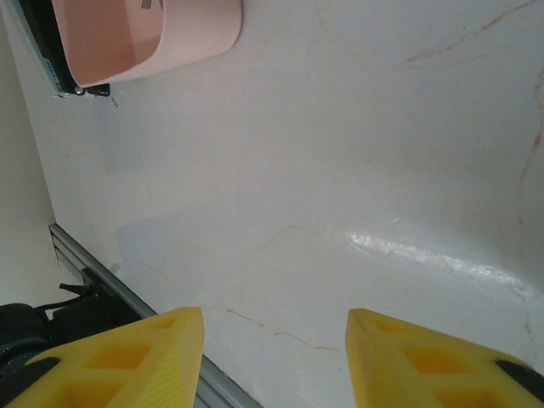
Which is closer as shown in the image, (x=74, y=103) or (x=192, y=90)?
(x=192, y=90)

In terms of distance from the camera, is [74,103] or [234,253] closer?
[234,253]

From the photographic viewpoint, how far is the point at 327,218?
0.148m

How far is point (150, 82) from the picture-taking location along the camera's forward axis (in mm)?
230

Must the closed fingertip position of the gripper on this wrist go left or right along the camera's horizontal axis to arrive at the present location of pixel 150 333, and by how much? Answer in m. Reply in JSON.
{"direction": "left", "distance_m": 0.028}

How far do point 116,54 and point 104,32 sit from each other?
14 millimetres

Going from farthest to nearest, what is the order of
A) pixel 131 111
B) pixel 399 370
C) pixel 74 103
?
pixel 74 103 → pixel 131 111 → pixel 399 370

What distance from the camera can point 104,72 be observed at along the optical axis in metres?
0.216

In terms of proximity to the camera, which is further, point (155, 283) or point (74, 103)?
point (74, 103)

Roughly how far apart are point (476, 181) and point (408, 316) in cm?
6.0

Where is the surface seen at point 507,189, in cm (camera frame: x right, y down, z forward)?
(6.9, -0.4, 9.7)

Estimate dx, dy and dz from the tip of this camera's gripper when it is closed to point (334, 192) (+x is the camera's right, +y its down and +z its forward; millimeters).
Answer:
(26, -39, 48)

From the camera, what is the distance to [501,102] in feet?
0.304

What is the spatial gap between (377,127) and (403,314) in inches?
2.94

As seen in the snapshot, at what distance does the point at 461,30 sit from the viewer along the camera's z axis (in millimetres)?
95

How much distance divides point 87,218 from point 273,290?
0.357 m

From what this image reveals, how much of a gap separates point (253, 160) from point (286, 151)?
0.024 meters

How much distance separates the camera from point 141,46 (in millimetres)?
220

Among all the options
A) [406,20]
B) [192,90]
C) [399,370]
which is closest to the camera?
[399,370]

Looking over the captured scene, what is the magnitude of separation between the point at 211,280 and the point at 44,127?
41.5cm

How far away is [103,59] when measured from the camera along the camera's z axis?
8.54 inches

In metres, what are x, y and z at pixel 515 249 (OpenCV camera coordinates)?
(0.074, 0.014, 0.099)

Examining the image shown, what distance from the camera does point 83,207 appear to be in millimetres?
442

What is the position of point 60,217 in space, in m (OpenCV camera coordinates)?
(-0.358, 0.022, 0.565)

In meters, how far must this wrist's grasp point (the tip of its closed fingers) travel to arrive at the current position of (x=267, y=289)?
0.101

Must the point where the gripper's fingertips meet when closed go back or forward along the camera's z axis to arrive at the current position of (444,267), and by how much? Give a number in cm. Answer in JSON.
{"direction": "forward", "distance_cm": 2.2}

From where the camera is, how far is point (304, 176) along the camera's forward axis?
0.498ft
